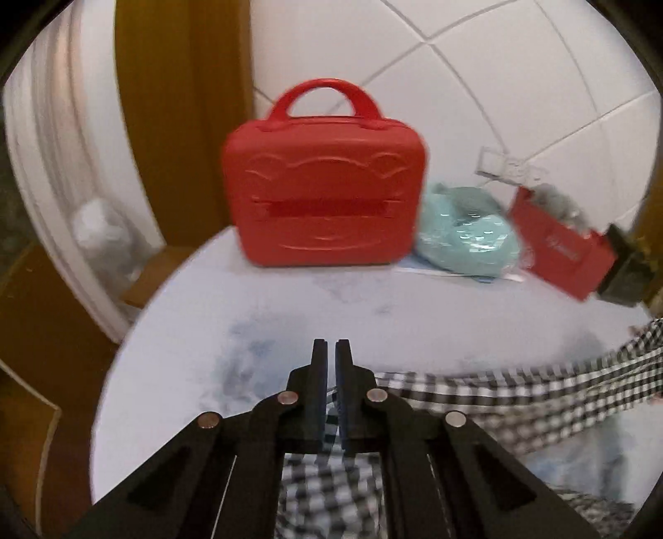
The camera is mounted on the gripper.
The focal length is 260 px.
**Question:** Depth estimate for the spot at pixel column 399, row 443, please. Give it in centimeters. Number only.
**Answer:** 6.0

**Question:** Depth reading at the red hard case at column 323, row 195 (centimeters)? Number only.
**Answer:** 34.2

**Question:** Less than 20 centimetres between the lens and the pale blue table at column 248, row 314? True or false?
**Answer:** False.

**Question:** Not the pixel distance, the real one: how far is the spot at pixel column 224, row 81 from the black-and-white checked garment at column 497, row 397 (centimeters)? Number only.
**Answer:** 79.9

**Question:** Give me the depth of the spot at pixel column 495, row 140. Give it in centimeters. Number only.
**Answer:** 50.9

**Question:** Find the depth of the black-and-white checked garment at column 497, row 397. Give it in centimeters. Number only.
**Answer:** 22.7

